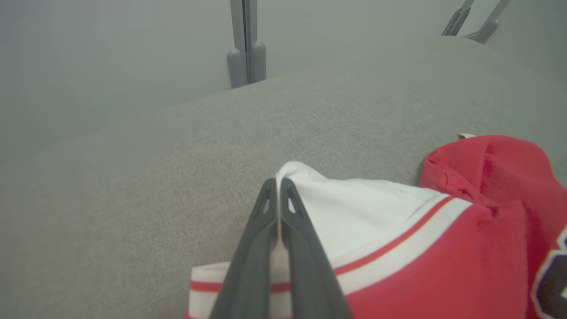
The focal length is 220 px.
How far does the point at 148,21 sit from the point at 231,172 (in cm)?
40.9

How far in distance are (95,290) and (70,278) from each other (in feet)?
0.08

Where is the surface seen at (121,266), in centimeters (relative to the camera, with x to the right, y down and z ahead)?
(-11.6, 8.0, 15.2)

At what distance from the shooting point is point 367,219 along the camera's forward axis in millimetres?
124

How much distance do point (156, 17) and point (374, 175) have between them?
0.49 metres

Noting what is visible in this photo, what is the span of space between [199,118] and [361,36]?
2.447 feet

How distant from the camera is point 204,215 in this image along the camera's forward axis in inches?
6.97

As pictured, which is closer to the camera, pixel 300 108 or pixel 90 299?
pixel 90 299

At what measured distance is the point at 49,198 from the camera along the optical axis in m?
0.18

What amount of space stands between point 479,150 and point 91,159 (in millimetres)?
365

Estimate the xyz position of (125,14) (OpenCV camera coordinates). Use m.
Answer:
(-0.290, -0.257, 0.386)

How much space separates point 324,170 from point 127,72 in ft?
1.61

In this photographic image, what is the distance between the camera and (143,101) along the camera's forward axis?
528 mm

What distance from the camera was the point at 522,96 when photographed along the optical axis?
1.089ft

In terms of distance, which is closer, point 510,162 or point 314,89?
point 510,162

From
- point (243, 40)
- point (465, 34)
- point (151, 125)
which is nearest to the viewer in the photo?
point (151, 125)

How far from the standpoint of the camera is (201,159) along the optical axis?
0.21 metres

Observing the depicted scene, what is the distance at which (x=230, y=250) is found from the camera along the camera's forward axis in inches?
6.38

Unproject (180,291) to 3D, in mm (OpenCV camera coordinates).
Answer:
(-69, 92, 145)

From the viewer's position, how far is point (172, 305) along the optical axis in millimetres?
140

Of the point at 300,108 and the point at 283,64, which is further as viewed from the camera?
the point at 283,64

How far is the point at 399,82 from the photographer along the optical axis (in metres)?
0.31

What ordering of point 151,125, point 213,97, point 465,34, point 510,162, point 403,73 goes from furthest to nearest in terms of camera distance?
point 465,34 → point 403,73 → point 213,97 → point 151,125 → point 510,162
